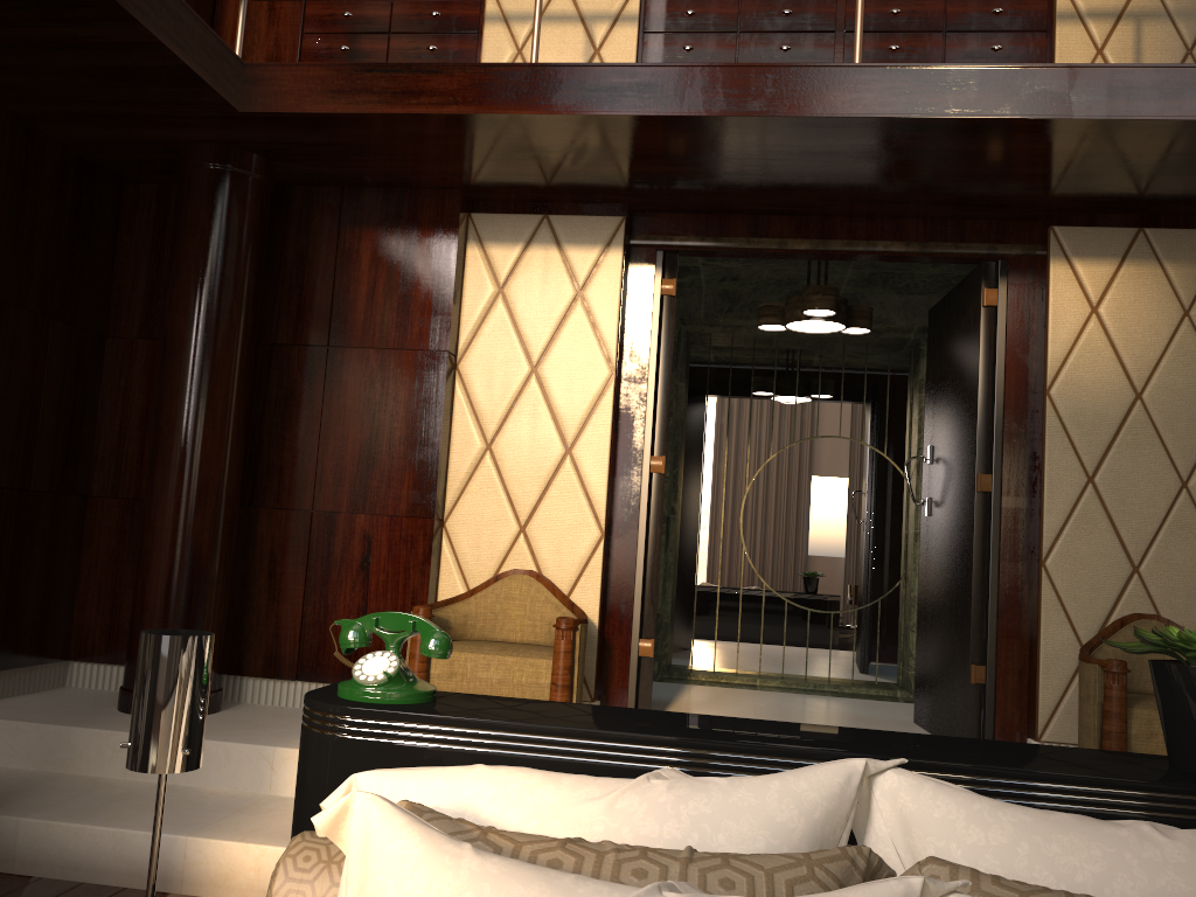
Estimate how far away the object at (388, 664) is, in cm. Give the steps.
Endpoints: (336, 652), (452, 652)
Physical size ≈ 18.2 cm
Apparent size = 452 − 336 = 116 px
Focal length ≈ 1040 px
Depth = focal length × physical size / apparent size = 1040 × 18.2 / 116 = 163.2 cm
